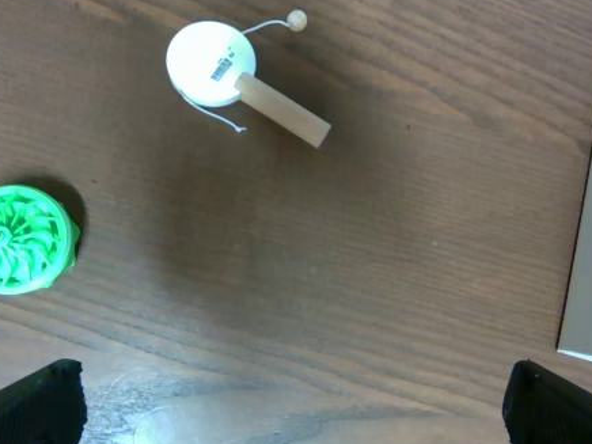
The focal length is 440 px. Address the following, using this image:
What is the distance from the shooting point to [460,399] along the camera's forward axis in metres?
0.262

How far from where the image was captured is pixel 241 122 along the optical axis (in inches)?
10.08

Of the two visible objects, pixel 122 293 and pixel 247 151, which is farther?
pixel 247 151

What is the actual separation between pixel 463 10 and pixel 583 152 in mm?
126

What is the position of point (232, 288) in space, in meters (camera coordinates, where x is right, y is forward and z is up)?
(-0.035, 0.243, -0.037)

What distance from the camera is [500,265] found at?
278 millimetres

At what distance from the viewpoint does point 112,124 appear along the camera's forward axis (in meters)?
0.241

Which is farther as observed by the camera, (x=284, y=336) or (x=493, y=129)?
(x=493, y=129)

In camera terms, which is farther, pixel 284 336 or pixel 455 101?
pixel 455 101

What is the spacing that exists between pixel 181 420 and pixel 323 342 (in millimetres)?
87

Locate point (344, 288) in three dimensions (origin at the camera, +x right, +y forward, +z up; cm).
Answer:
(2.8, 25.6, -3.9)

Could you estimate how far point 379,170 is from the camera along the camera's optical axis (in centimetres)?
27.0

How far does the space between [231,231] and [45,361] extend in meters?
0.116

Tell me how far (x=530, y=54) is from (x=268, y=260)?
0.749ft

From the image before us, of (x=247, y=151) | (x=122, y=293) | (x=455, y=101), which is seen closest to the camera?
(x=122, y=293)

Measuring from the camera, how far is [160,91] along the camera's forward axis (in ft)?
0.817

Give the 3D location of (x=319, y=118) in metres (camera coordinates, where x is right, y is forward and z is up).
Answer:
(0.013, 0.245, 0.057)

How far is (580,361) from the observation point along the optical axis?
281 mm

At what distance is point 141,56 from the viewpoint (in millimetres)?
250

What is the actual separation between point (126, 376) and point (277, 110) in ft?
0.536

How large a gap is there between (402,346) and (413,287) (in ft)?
0.117

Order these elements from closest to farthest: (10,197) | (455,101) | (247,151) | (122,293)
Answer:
(10,197)
(122,293)
(247,151)
(455,101)

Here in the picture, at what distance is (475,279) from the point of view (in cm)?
27.4
